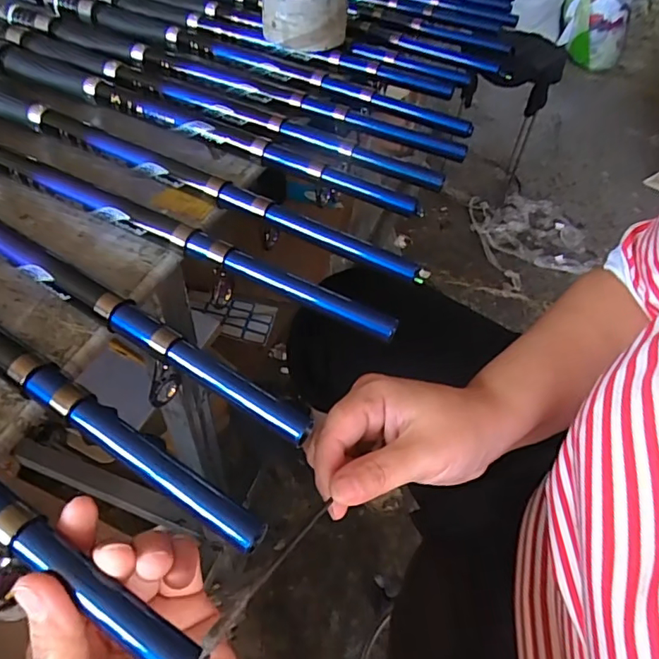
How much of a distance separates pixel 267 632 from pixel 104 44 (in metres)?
0.876

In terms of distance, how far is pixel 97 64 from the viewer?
430 millimetres

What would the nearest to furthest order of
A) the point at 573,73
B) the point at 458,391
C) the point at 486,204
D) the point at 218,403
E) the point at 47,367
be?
the point at 47,367, the point at 458,391, the point at 218,403, the point at 486,204, the point at 573,73

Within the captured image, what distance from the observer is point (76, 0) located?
0.537 metres

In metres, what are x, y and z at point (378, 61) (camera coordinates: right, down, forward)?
(0.047, -0.258, 0.482)

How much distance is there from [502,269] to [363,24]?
1087 millimetres

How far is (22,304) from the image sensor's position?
0.274m

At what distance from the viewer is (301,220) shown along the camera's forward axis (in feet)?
1.041

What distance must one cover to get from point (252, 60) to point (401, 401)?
0.374 metres

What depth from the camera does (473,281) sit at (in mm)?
1475

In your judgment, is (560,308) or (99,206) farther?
(560,308)

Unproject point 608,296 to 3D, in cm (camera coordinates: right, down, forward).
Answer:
(19.1, -2.3, 35.5)

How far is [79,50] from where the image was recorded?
452 mm

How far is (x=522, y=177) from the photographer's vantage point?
69.51 inches

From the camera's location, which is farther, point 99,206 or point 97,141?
point 97,141

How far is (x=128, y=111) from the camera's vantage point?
1.321 feet

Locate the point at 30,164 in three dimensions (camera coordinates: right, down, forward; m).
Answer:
(-0.202, -0.112, 0.333)

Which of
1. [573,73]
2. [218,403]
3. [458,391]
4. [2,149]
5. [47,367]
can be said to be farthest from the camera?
[573,73]

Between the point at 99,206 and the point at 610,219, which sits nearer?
the point at 99,206

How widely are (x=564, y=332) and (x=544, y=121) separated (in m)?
2.066

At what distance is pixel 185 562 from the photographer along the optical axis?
194mm

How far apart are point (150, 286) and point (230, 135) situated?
14.8cm

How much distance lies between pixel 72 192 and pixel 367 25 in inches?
15.61
